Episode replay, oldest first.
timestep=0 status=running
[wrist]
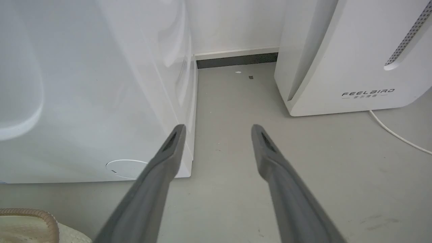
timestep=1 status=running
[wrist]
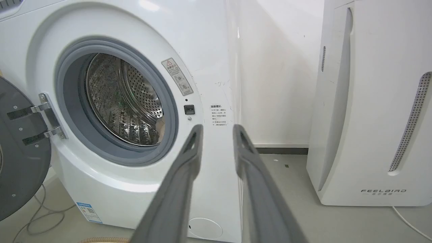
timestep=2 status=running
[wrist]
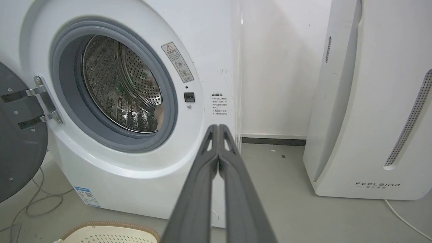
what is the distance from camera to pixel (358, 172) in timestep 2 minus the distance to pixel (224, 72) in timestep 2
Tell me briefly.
About 9.4 inches further away.

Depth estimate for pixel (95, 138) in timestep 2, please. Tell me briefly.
19.0 inches or so.

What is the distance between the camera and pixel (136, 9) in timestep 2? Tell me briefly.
Roughly 11.6 inches.

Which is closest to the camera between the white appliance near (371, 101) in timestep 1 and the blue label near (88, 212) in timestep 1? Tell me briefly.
The white appliance.

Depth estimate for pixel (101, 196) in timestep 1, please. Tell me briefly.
Maybe 21.4 inches.

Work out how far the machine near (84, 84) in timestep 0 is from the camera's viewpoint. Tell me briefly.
Maybe 6.9 inches.

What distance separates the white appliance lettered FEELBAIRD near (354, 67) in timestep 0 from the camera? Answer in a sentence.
The camera is 14.4 inches from the white appliance lettered FEELBAIRD near (354, 67) in timestep 0.

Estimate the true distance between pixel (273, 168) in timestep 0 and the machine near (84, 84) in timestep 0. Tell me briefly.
Roughly 8.1 inches.

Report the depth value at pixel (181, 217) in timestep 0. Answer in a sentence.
That's 14.9 inches.

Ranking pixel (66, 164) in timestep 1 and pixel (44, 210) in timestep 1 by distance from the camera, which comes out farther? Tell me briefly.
pixel (44, 210) in timestep 1

